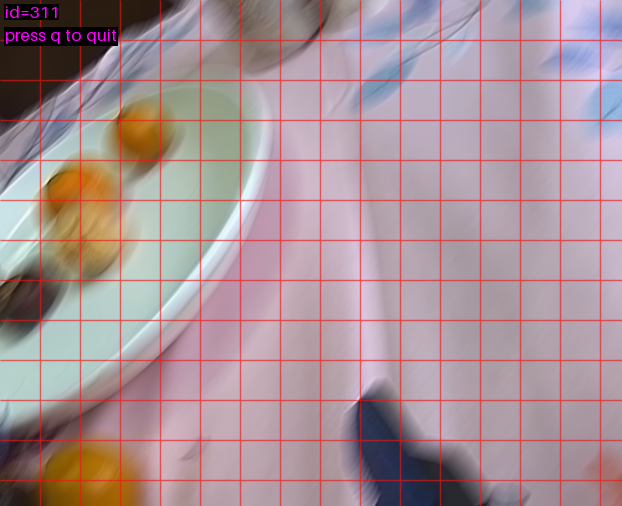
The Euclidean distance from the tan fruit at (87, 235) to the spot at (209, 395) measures 114 mm.
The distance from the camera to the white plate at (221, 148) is 303 mm.
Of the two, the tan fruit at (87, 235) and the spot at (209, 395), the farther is the tan fruit at (87, 235).
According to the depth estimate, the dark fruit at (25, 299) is 267 mm from the camera.
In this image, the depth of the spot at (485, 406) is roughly 154 mm.
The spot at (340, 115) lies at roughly 290 mm from the camera.
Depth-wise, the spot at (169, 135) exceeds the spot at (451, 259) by 141 mm.
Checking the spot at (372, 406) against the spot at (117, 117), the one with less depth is the spot at (372, 406).
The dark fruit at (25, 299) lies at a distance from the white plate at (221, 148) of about 139 mm.
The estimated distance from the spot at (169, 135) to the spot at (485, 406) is 260 mm.
